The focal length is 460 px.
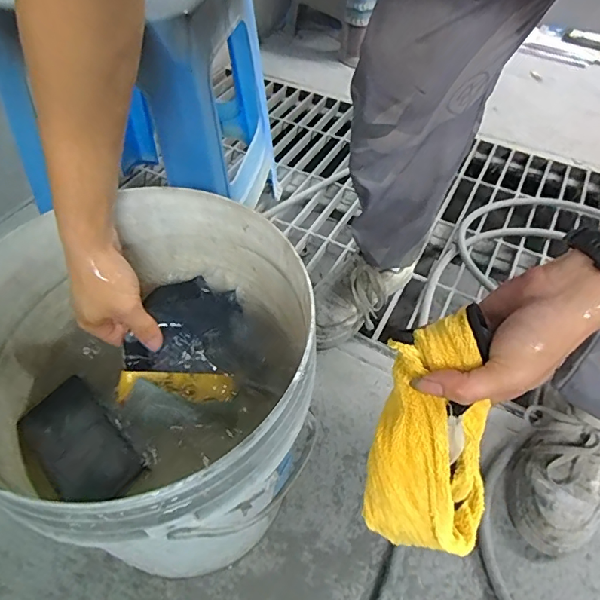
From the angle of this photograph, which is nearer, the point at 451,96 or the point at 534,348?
the point at 534,348

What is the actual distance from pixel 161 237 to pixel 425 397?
31.3cm

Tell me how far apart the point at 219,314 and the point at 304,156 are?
73.6 cm

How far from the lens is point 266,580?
0.575m

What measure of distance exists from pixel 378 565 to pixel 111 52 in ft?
2.050

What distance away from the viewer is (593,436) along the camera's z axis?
591 millimetres

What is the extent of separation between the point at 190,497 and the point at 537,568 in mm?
514

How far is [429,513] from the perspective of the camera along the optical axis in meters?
0.337

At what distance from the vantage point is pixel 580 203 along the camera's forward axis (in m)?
1.038

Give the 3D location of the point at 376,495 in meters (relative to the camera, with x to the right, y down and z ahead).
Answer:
(0.056, 0.145, 0.353)

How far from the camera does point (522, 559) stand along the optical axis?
0.603m

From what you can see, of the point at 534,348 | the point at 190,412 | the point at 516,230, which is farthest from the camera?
the point at 516,230

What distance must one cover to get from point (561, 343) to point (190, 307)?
356 millimetres

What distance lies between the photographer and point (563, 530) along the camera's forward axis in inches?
23.10

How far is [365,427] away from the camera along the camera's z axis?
701 millimetres

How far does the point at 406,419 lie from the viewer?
34.4 centimetres

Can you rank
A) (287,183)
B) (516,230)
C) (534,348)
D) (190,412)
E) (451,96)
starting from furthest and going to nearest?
1. (287,183)
2. (516,230)
3. (451,96)
4. (190,412)
5. (534,348)

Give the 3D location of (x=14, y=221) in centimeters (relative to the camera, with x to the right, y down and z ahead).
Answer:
(-61.0, -16.7, 94.3)

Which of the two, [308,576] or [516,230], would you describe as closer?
[308,576]

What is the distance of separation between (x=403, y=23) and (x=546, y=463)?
21.74 inches

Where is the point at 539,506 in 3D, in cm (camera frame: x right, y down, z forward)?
(29.8, 25.7, 60.1)

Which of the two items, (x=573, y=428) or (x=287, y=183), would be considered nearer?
(x=573, y=428)

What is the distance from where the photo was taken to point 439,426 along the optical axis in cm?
33.5
